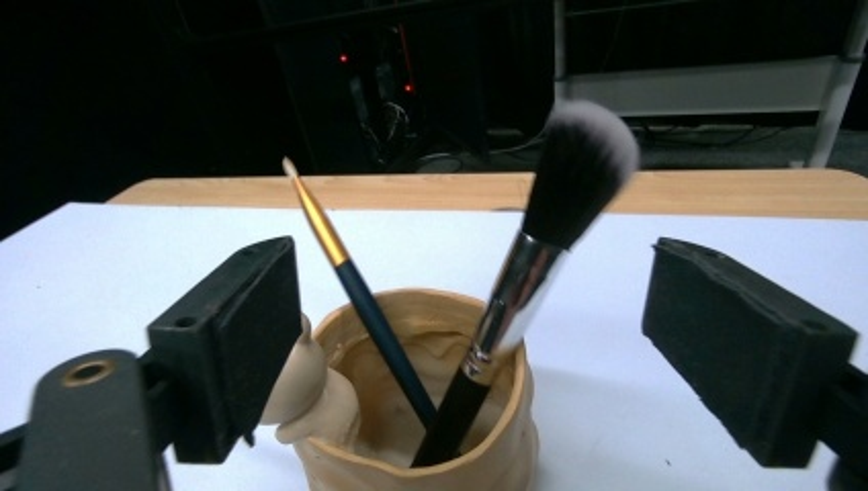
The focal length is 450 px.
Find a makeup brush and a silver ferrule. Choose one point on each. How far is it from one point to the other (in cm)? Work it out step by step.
Makeup brush: at (588, 158), depth ≈ 10.8 cm
Silver ferrule: at (514, 301), depth ≈ 12.1 cm
Difference in the image plane ≈ 4.0 cm
Depth difference = 12.1 − 10.8 = 1.3 cm
Straight-line distance = √(difference in the image plane² + depth difference²) = √(4.0² + 1.3²) = 4.2 cm
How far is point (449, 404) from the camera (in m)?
0.137
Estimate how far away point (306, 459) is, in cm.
12.7
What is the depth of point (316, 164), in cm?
159.9
